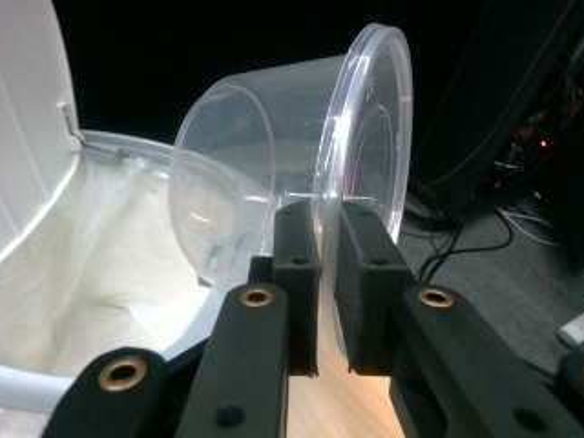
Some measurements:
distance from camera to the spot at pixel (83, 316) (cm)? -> 37.7 centimetres
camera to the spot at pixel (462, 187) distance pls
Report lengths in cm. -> 146.4 centimetres
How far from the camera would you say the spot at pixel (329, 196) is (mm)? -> 99 millimetres
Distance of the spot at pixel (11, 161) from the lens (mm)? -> 222 millimetres
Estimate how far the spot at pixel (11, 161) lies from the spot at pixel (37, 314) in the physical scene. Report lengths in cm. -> 15.7 centimetres
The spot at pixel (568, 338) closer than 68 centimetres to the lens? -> no
